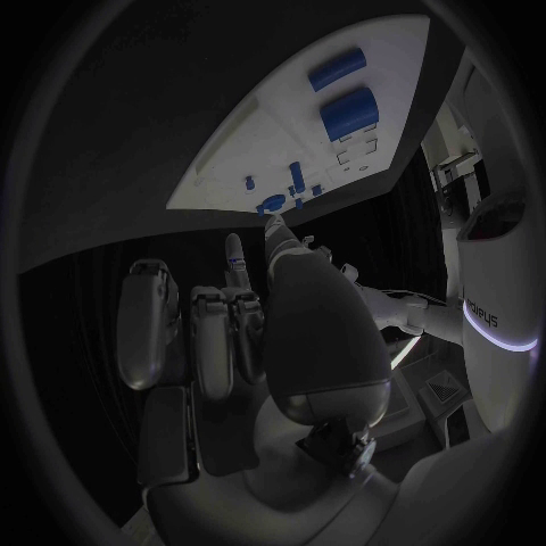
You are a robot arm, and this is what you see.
In this picture, how far from the camera is the spot at pixel <299, 104> (centimetres)? Number only. 12.1
What's the depth of the spot at pixel <269, 195> in this frame (centimetres)? Number only. 34.7
From this vantage point, how far off is the spot at pixel <370, 145> (centimetres)? Number only. 17.3
what's the real distance the spot at pixel <156, 165> to the spot at pixel <269, 195>
(in centimetres) Number only. 25.2
distance camera the spot at pixel <360, 246>
(in centimetres) Number only. 115.6
